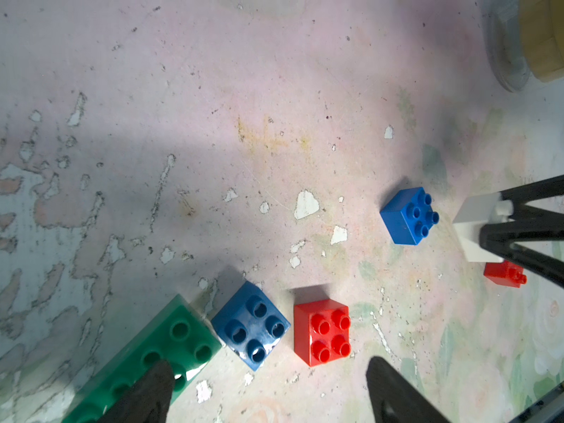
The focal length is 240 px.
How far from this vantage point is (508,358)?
0.292 metres

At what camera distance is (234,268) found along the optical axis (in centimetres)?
14.0

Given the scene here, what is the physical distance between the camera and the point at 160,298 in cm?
12.1

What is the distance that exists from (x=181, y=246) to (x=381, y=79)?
7.59 inches

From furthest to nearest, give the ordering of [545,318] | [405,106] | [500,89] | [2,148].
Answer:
1. [545,318]
2. [500,89]
3. [405,106]
4. [2,148]

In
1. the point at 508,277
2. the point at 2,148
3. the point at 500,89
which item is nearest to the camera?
the point at 2,148

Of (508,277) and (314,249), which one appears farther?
(508,277)

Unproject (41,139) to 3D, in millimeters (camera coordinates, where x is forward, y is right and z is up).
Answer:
(103, -108, 30)

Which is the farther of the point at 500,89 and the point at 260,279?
the point at 500,89

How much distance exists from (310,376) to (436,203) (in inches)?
7.20

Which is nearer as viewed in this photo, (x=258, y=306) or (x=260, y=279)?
(x=258, y=306)

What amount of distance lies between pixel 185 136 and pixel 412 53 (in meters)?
0.208

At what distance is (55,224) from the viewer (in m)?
0.103

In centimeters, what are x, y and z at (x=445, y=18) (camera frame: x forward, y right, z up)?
(24.2, 15.2, 16.8)

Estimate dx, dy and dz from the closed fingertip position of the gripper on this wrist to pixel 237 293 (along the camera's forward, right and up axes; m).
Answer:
(0.045, -0.022, 0.010)

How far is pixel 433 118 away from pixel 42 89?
0.909 ft

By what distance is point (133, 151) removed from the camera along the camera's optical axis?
0.119m

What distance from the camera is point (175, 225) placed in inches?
4.96

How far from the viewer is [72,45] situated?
0.360 ft

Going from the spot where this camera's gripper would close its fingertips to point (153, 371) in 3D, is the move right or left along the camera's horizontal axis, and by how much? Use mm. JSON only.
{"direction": "left", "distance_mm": 40}

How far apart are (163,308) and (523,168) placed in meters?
0.418

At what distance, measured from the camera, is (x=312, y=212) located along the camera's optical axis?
167mm

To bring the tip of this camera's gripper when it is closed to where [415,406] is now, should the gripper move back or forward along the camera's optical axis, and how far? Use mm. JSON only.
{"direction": "back", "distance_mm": 26}

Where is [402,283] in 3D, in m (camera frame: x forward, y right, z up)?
(0.207, 0.103, -0.059)

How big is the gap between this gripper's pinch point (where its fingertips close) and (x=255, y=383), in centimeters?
7.0

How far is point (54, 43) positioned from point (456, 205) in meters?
0.315

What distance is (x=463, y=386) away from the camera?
247mm
